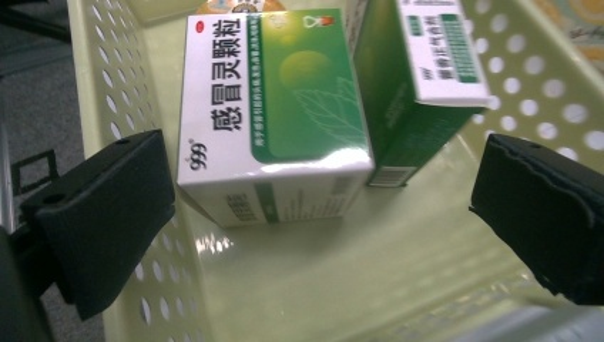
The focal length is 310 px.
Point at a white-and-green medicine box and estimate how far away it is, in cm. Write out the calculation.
Position in the image: (275, 113)
Opposite edges: (181, 122), (362, 113)
Size in the image = √((362 - 181)² + (122 - 113)²) = 181 px
Physical size ≈ 7.5 cm
Distance from the camera = focal length × physical size / size in the image = 310 × 7.5 / 181 = 12.8 cm
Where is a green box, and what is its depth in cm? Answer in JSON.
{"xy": [419, 79], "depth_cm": 11.7}
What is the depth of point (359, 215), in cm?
19.0
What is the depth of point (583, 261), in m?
0.06
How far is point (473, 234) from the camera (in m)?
0.19
